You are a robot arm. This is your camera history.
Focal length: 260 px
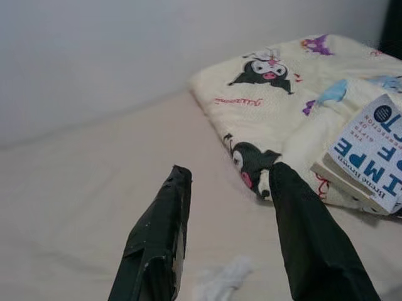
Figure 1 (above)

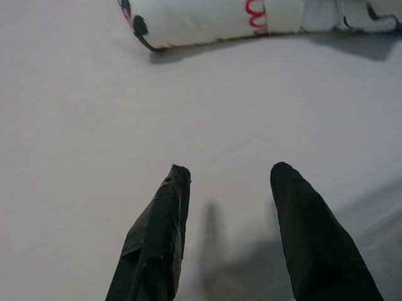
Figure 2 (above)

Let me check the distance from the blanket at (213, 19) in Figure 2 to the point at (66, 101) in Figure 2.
19.8 cm

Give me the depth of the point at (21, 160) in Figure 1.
88.4 cm

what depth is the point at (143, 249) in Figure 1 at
6.4 cm

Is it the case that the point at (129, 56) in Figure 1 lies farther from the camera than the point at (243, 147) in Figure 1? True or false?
true

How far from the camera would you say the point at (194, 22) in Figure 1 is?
88.7 cm

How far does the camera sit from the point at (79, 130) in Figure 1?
95.8 cm

